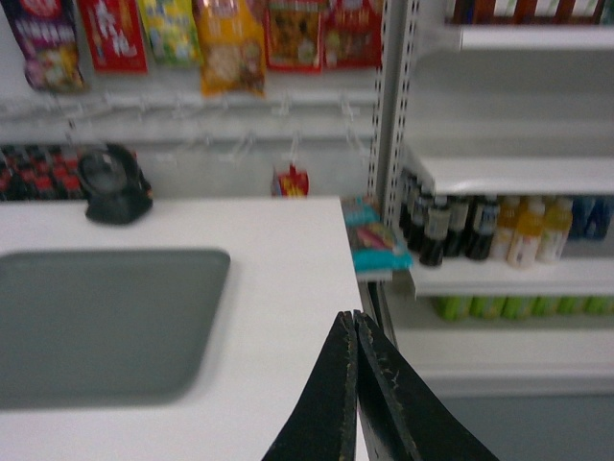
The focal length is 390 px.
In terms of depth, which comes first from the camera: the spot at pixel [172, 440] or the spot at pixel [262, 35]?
The spot at pixel [172, 440].
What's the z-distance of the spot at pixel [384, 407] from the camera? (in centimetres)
7.4cm.
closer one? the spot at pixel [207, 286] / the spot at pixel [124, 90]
The spot at pixel [207, 286].
